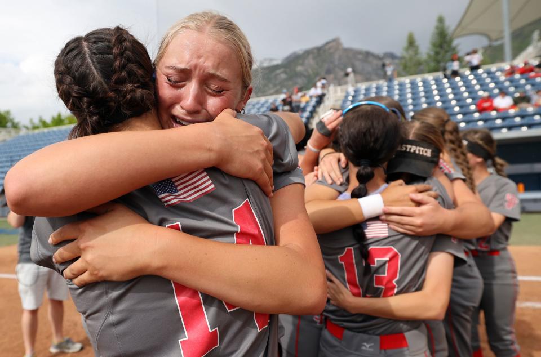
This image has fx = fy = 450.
the white sneaker @ (66, 346) z distance from camera: 2.804 m.
the girl with braided hair @ (178, 219) z distance from camera: 0.868 m.
the blue headband z distance from camera: 1.396 m.
the gray softball jersey @ (385, 267) z distance from camera: 1.313 m.
the surface at (249, 150) z distance from camera: 0.896 m.
